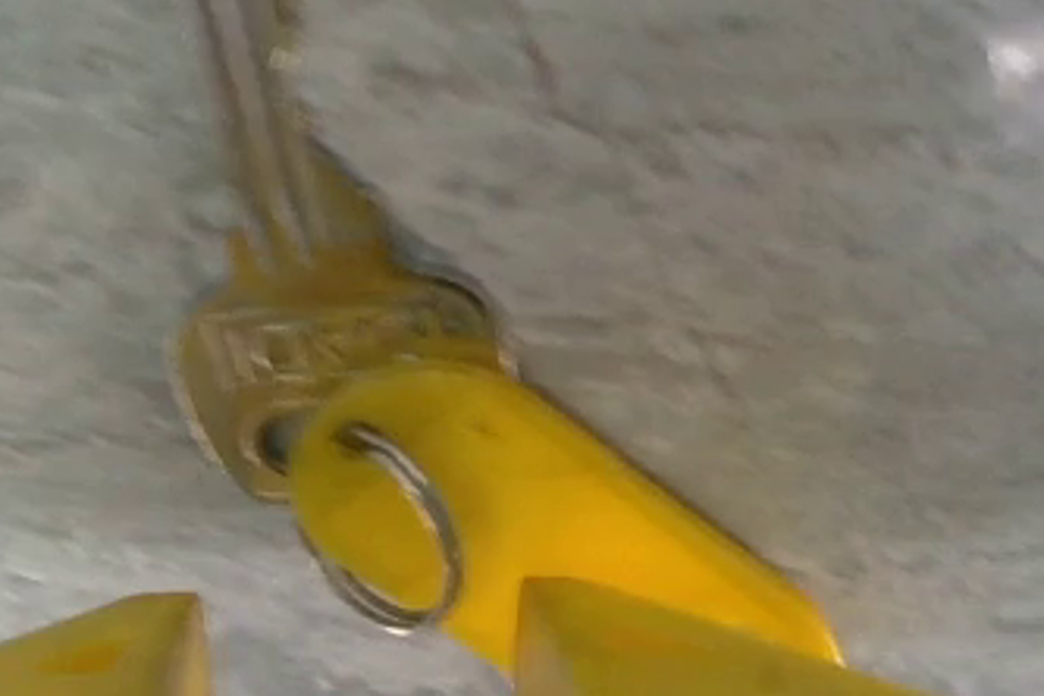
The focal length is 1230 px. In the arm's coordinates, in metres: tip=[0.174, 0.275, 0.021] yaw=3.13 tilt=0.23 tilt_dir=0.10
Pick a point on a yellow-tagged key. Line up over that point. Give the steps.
Yellow-tagged key: at (449, 487)
Spot straight below the gripper: (375, 613)
Error right in the picture ≈ 0.006 m
Error up in the picture ≈ 0.014 m
Picture right, in the arm's axes = (cos(yaw), sin(yaw)) = (cos(3.13), sin(3.13)) = (-1.000, 0.012)
Picture up, in the arm's axes = (-sin(yaw), cos(yaw)) = (-0.012, -1.000)
Move = error right × picture right + error up × picture up = 0.006 × (-1.000, 0.012) + 0.014 × (-0.012, -1.000) = (-0.006, -0.014) m
New position = tip + move = (0.174, 0.275) + (-0.006, -0.014) = (0.168, 0.261) m
Length of the move = √((-0.006)² + (-0.014)²) = 0.015 m
Already lined up (within 0.02 m)? 0.015 < 0.02, so yes
